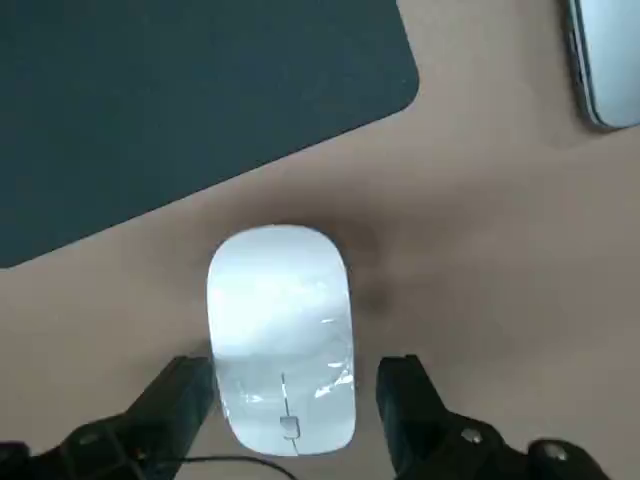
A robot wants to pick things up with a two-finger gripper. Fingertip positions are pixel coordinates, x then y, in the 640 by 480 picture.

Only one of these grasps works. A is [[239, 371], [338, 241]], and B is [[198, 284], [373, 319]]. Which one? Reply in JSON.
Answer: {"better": "B", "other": "finger_hits_object"}

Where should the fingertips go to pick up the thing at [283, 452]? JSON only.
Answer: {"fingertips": [[199, 337], [378, 337]]}

